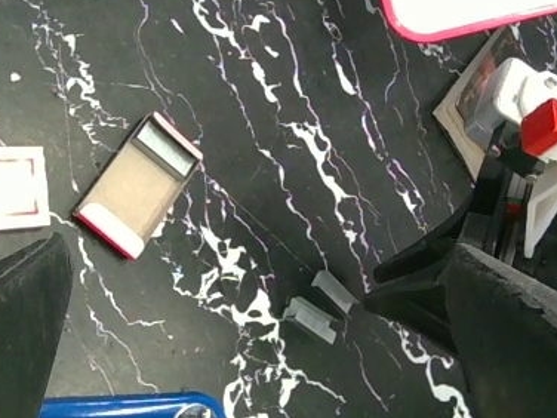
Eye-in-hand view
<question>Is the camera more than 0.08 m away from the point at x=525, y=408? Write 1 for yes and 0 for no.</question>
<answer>1</answer>
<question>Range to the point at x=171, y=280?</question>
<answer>I'd estimate 0.349 m.</answer>
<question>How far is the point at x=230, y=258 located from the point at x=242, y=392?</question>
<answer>About 0.075 m apart.</answer>
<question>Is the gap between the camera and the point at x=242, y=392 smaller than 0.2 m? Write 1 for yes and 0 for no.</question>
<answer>0</answer>
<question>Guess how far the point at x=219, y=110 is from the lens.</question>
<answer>Depth: 0.382 m.</answer>
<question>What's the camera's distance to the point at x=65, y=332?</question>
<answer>Around 0.311 m.</answer>
